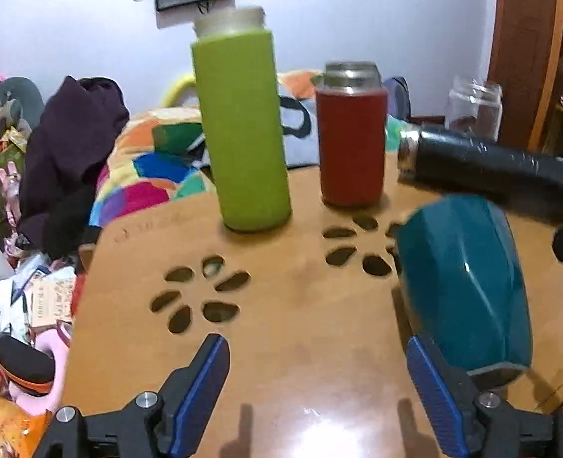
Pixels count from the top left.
Say the depth of the point at (339, 148).
9.7 in
How far back from the lens is the point at (469, 270)?
4.5 in
What's the distance from my viewpoint to the point at (530, 400)?
4.2 in
Please give distance of the point at (339, 148) from the point at (203, 259).
5.7 in
Estimate how far from the lens the point at (203, 259) is.
9.7 in
closer to camera: the point at (148, 72) or the point at (480, 182)?
the point at (480, 182)
